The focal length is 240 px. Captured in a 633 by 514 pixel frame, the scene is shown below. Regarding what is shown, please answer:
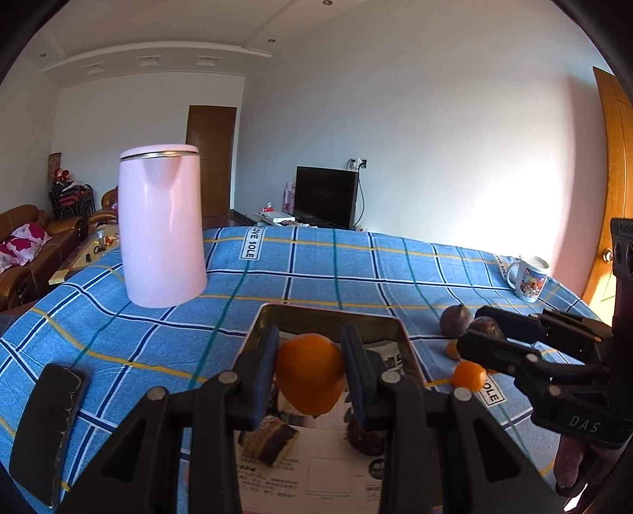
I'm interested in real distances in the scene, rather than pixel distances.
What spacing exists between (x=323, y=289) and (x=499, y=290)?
1.420ft

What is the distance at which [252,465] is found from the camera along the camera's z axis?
125 millimetres

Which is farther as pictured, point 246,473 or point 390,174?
point 390,174

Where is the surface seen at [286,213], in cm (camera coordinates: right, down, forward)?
(-24.2, -59.7, 247.4)

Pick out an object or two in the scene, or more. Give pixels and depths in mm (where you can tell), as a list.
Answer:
- printed mug (529, 276)
- open metal tin (328, 318): 251 mm
- tall pink kettle (160, 225): 257 mm
- black phone (48, 428)
- small orange (469, 375): 188 mm

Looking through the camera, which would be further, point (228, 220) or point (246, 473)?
point (228, 220)

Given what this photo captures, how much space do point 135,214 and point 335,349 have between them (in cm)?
28.2

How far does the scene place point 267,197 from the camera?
3.080 m

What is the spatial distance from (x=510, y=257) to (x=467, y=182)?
2.599ft

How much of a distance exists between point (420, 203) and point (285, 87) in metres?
2.301

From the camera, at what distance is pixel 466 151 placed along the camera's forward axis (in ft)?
3.392

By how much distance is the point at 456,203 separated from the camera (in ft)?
3.845

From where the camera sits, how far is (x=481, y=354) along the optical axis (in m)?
0.107

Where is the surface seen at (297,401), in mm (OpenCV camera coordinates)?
(-6, 62, 103)

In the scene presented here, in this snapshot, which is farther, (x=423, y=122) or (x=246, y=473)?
(x=423, y=122)

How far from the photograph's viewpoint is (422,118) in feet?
3.916

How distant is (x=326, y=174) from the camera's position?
180.8 centimetres

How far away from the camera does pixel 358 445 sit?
144 mm
